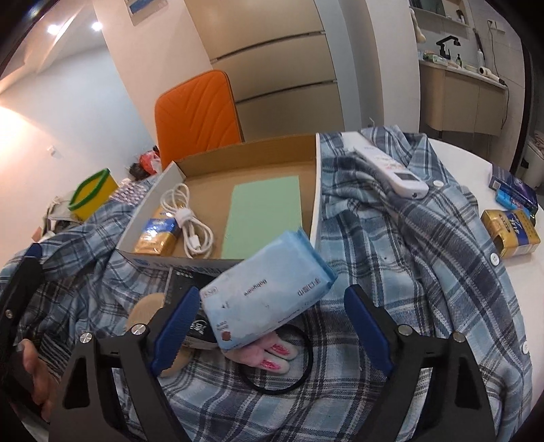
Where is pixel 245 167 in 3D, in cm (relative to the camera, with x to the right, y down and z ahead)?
(-3.9, -9.2, 30.2)

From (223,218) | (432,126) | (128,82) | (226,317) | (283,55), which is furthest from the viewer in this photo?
(128,82)

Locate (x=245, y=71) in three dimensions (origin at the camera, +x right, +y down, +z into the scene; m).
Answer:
(-0.115, -0.688, 0.716)

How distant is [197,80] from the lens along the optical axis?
441mm

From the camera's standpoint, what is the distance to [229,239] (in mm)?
179

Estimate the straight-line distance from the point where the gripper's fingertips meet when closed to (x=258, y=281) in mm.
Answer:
19

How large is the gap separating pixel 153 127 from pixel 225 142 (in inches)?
54.93

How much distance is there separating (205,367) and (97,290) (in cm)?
20.9

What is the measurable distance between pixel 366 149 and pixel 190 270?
0.260 m

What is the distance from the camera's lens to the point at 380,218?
0.182 meters

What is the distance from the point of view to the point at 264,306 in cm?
10.8

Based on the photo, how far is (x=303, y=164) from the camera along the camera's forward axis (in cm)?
27.1

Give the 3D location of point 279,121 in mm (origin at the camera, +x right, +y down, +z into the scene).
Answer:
(36, -512, 897)

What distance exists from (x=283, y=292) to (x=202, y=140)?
22.60 inches

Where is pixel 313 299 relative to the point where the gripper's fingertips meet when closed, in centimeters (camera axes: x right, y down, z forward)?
(2.1, 0.1, -2.3)

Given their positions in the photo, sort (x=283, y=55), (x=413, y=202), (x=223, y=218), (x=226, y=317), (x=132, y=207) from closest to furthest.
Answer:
(x=226, y=317) < (x=413, y=202) < (x=223, y=218) < (x=132, y=207) < (x=283, y=55)

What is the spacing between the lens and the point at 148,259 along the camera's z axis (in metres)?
0.196

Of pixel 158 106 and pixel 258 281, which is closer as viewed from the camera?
pixel 258 281

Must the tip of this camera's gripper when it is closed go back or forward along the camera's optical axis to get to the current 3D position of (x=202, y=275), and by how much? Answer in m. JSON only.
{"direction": "forward", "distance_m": 0.044}

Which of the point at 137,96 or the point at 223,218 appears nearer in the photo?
the point at 223,218

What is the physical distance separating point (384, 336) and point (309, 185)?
20.0 cm

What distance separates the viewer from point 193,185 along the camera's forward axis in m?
0.315

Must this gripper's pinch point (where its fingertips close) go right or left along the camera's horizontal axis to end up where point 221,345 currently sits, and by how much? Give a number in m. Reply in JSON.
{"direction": "left", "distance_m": 0.031}

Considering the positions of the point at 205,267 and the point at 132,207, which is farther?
the point at 132,207

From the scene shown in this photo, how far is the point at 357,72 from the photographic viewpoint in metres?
1.001

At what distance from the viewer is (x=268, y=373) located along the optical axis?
0.408 feet

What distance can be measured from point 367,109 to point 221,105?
1.080 metres
